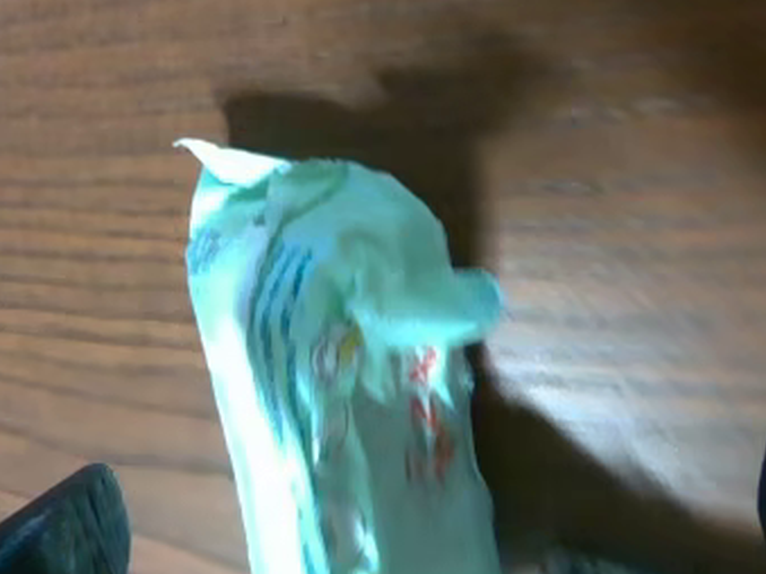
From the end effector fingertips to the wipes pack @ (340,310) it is 3 centimetres.
